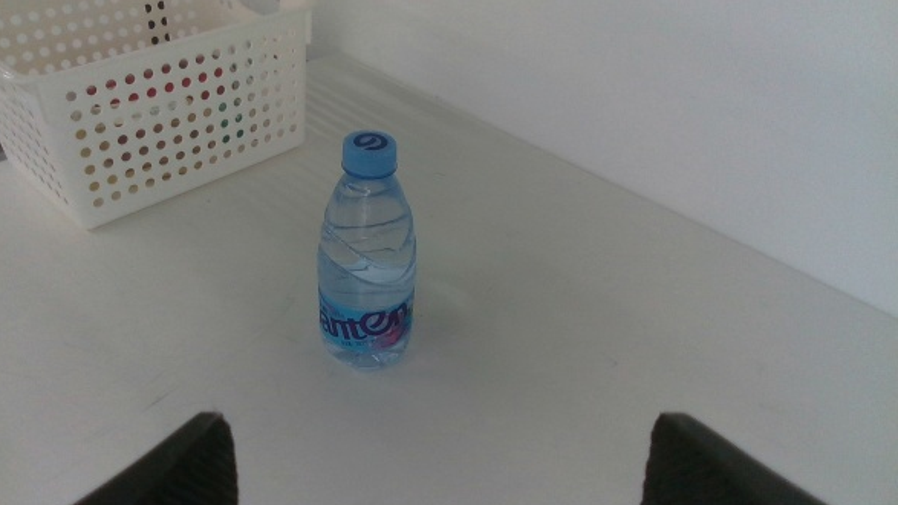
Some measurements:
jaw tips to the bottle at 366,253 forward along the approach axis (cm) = 29
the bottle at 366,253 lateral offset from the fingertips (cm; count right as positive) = -3
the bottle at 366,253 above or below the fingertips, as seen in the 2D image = above
